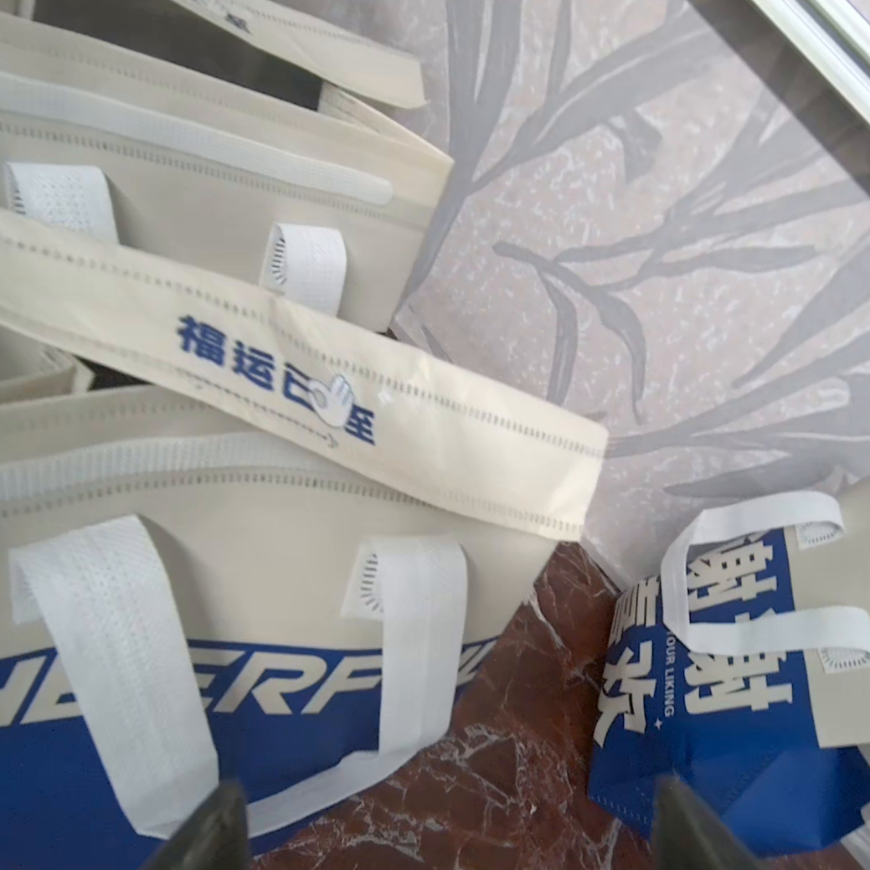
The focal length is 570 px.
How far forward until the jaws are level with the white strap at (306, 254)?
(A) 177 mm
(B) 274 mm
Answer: A
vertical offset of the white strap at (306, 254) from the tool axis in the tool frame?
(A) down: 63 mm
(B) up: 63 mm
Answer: B
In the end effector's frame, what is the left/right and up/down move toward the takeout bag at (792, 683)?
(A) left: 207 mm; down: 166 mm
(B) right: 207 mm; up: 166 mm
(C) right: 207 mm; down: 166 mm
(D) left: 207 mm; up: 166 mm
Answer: C
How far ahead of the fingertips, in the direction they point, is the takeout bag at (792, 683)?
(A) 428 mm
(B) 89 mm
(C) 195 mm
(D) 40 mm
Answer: C
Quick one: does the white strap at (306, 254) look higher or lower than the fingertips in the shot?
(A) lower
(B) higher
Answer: B
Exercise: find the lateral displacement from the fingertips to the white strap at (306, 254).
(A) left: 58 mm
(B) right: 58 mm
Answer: A
